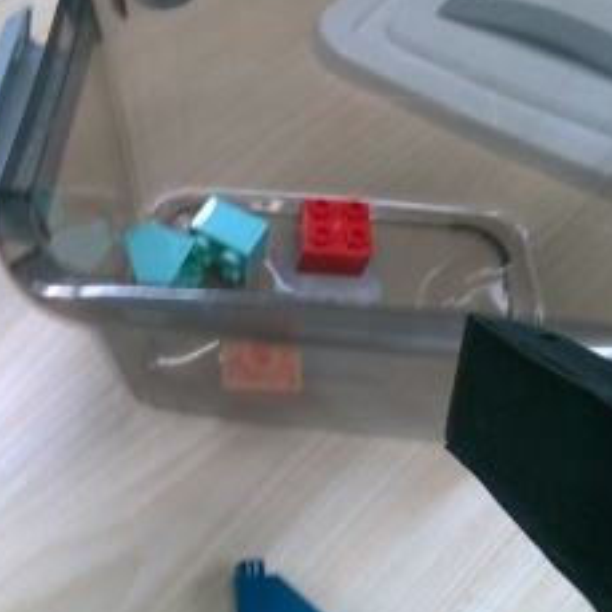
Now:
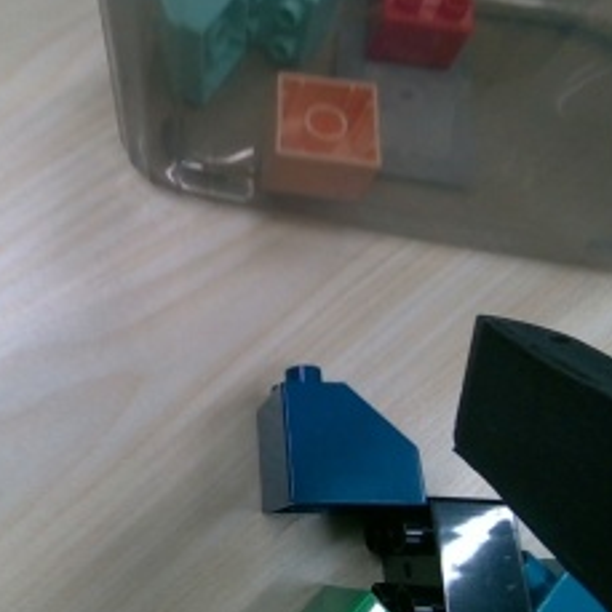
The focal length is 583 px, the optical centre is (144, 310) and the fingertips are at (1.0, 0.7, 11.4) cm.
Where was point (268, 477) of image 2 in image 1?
out of view
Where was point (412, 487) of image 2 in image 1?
out of view
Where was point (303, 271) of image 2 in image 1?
[258, 459]
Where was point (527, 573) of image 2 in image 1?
out of view
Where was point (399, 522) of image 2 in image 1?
out of view
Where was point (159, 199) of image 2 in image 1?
[144, 408]
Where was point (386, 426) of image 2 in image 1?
[308, 609]
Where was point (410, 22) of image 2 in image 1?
[324, 253]
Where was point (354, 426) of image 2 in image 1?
[284, 610]
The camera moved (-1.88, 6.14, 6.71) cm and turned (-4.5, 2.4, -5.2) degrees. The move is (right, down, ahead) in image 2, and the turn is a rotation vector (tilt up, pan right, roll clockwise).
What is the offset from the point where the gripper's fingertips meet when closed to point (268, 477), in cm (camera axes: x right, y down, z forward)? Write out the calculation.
Same point in image 1: out of view, so can't triangulate
Depth by eye ~ 15.4 cm
Right of the camera = (x - centre x) * depth / focal length = (268 - 144) * 15.4 / 583 = 3.3 cm
Down from the camera = (y - centre y) * depth / focal length = (477 - 310) * 15.4 / 583 = 4.4 cm
Offset = (right, down, depth) - fingertips = (3.3, 4.4, 15.4) - (1.0, 0.7, 11.4) = (2.3, 3.7, 4.0) cm
Between the fingers? no
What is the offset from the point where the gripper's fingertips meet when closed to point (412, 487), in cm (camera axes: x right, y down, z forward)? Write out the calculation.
Same point in image 1: out of view, so can't triangulate
Depth by eye ~ 13.3 cm
Right of the camera = (x - centre x) * depth / focal length = (412 - 144) * 13.3 / 583 = 6.1 cm
Down from the camera = (y - centre y) * depth / focal length = (487 - 310) * 13.3 / 583 = 4.0 cm
Offset = (right, down, depth) - fingertips = (6.1, 4.0, 13.3) - (1.0, 0.7, 11.4) = (5.1, 3.3, 1.9) cm
Between the fingers? no
